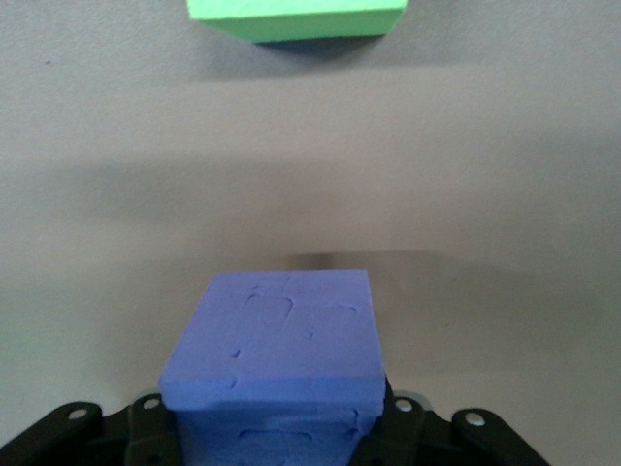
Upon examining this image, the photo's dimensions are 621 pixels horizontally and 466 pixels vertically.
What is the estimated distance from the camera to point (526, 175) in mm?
169

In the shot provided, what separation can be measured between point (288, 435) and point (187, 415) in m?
0.03

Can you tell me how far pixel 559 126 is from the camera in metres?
0.16

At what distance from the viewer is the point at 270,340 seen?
0.11 meters

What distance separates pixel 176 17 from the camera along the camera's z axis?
0.506ft

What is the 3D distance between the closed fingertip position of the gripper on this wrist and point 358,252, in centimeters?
6.8

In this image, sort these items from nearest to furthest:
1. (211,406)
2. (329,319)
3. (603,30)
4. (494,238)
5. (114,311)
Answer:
(211,406) < (329,319) < (603,30) < (494,238) < (114,311)

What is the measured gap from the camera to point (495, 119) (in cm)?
16.1

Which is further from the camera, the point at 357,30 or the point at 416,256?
the point at 416,256

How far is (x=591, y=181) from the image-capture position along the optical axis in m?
0.17

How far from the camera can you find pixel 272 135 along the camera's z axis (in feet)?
0.55

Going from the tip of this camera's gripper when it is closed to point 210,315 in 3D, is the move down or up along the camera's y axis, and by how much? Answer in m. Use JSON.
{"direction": "up", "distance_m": 0.036}

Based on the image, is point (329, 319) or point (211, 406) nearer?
point (211, 406)

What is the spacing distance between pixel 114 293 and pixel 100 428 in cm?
11.6

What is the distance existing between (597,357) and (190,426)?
0.703 ft

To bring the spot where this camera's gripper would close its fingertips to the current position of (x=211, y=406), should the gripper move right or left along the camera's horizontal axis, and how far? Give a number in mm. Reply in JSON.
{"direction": "left", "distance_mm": 18}

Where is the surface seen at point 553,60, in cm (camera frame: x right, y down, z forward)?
(9.7, -7.2, 15.1)

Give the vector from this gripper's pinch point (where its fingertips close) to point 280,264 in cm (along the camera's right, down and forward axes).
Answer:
(-0.6, -4.8, 3.0)

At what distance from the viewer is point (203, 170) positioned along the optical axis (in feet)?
0.58

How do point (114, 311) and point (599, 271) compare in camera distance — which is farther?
point (114, 311)

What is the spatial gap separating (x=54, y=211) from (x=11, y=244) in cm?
3.6

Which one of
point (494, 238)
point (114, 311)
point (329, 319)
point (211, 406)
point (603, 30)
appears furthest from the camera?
point (114, 311)

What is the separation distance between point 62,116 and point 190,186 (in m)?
0.07

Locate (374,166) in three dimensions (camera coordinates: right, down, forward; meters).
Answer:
(0.027, -0.032, 0.171)

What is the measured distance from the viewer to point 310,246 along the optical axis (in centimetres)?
18.9

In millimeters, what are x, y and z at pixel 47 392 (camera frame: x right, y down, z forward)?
(-174, 102, 244)

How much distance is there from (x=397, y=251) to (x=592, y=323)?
11.2 cm
